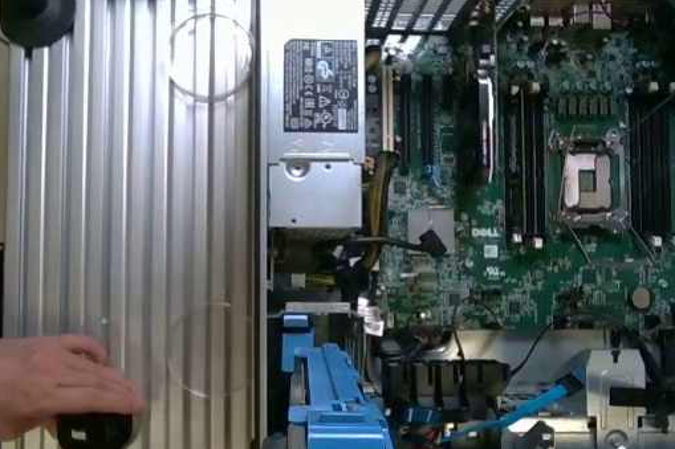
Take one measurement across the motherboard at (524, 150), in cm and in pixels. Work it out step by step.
Physical span ~ 29.7 cm
Edge pixels: (523, 24), (526, 329)
Apparent span = sqrt((526 - 523)**2 + (329 - 24)**2) = 305 px
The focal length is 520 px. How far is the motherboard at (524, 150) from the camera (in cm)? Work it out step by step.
Depth = focal length * physical span / apparent span = 520 * 29.7 / 305 = 50.6 cm
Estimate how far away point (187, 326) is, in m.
0.517
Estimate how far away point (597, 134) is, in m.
0.507
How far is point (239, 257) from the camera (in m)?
0.521
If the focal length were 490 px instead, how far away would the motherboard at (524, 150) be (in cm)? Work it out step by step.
Depth = focal length * physical span / apparent span = 490 * 29.7 / 305 = 47.7 cm
